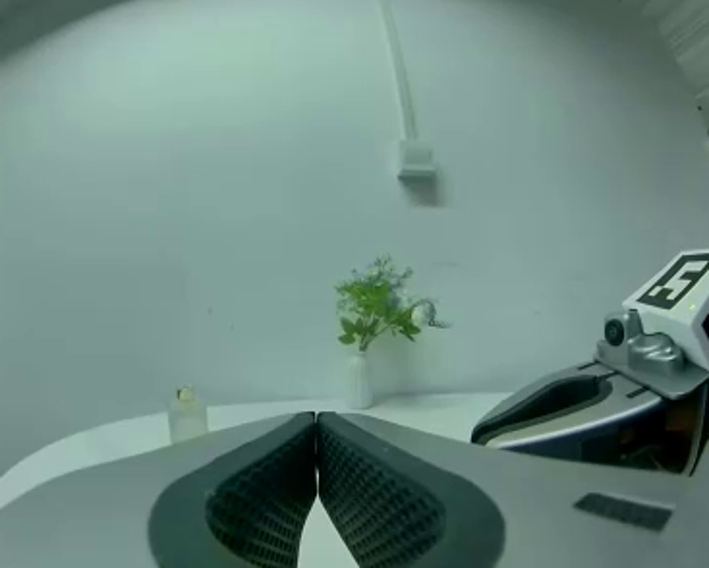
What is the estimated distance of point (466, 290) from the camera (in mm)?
762

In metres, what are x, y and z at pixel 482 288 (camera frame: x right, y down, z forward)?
(0.343, 0.014, 0.768)

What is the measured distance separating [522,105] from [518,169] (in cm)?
25.1

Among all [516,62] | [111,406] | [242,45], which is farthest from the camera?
[516,62]

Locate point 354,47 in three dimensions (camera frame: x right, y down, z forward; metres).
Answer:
(0.020, -0.740, 0.764)

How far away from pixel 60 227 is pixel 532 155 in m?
1.489

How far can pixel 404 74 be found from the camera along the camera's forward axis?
775 millimetres

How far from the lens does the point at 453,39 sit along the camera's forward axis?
0.810 metres

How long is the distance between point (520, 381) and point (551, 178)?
62.0 cm

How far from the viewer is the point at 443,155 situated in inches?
30.49

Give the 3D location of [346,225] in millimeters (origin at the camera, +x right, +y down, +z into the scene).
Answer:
(-18, -149, 728)

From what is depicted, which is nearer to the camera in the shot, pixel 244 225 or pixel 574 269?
pixel 244 225

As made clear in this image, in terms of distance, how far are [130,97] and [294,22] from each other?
1.960ft

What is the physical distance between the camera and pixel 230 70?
0.713 metres

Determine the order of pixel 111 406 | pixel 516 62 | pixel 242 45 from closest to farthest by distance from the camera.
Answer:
pixel 111 406 → pixel 242 45 → pixel 516 62

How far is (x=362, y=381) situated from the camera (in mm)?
633

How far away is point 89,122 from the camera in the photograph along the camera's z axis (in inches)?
25.65

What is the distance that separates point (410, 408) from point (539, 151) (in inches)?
33.74

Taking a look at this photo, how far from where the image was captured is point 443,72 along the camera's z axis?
794mm

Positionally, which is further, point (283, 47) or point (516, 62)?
point (516, 62)

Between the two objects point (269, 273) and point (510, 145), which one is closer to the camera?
point (269, 273)

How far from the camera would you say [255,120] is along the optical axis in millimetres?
714

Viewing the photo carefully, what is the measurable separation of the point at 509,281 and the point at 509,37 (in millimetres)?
919
